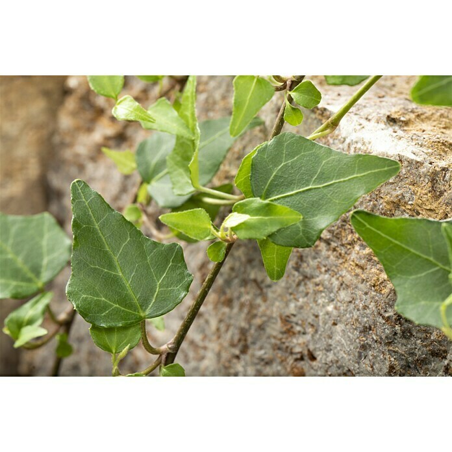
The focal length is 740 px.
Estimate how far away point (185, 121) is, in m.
0.306
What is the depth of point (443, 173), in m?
0.276
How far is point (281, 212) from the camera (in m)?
0.245
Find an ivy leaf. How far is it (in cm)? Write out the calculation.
Position in the image: (313, 183)
Endpoints: (252, 188), (399, 170)
Span in the image = √((399 − 252)² + (188 − 170)²) = 148 px
Physical span ≈ 5.0 cm
Distance = focal length × physical span / span in the image = 740 × 5.0 / 148 = 25.0 cm
